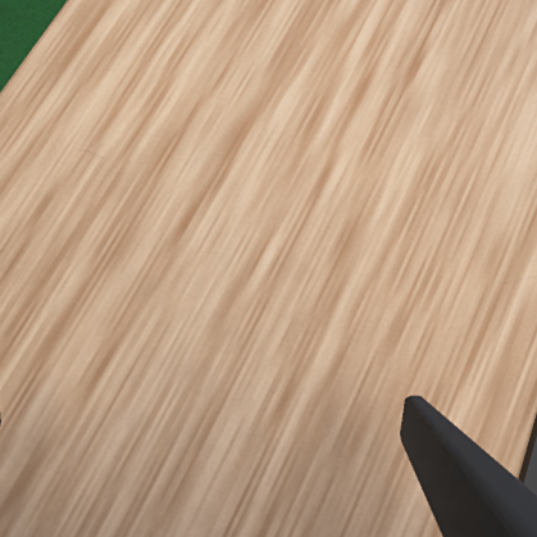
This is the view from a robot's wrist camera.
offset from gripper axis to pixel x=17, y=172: left by 4.6 cm, up by 3.2 cm
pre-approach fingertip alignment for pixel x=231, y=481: right by 0.6 cm, down by 2.7 cm
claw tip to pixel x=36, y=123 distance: 8.7 cm
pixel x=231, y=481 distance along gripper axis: 1.5 cm
